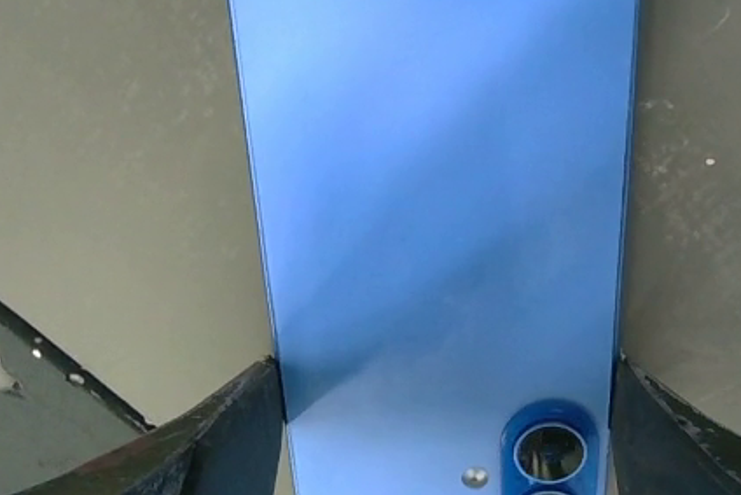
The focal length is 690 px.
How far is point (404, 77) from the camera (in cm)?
12.0
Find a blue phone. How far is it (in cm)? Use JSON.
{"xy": [432, 11], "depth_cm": 11.6}
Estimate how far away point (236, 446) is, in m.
0.111
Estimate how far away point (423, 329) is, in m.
0.138
